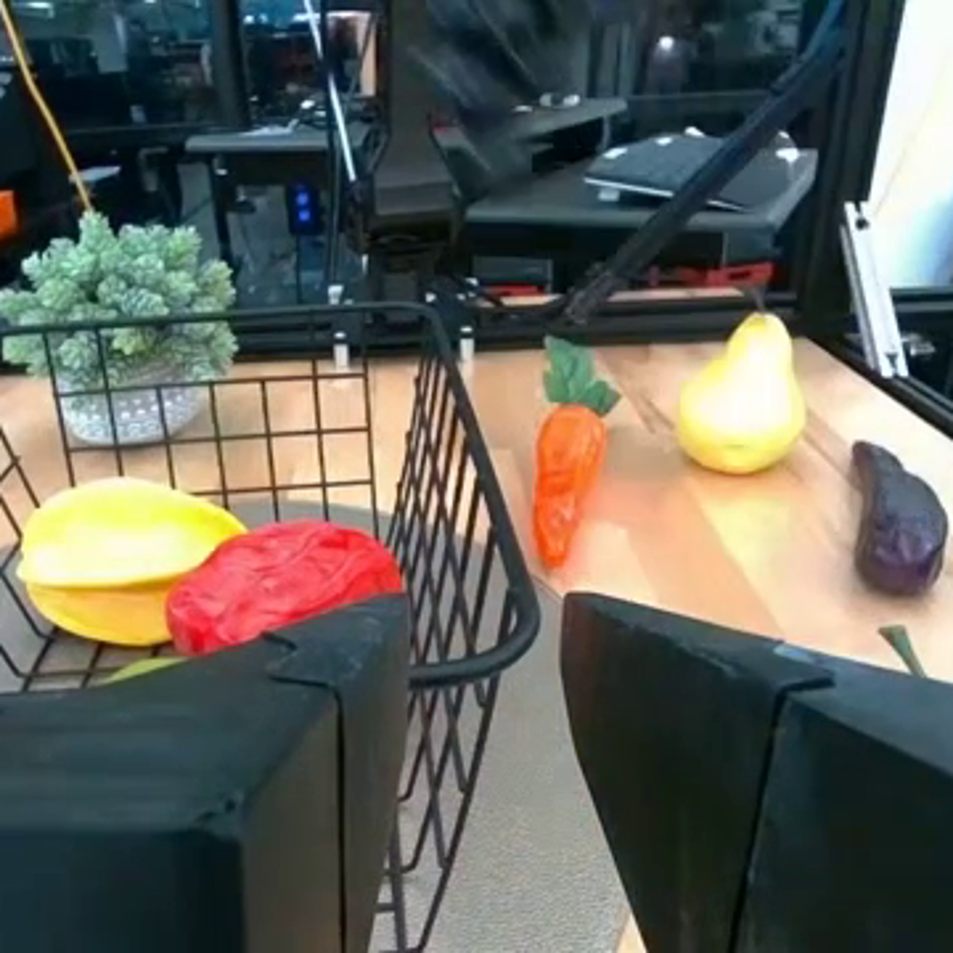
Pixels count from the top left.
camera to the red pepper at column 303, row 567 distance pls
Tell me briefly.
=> 0.316 m or so.
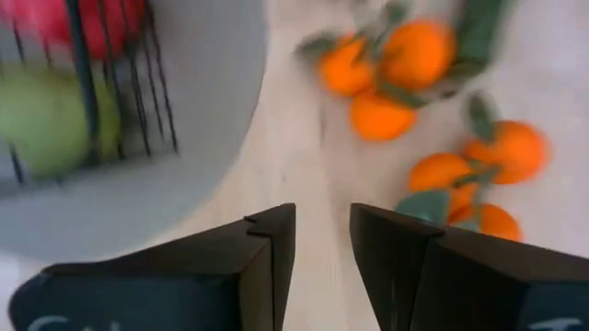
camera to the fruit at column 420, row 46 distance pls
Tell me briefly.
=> 0.201 m or so.
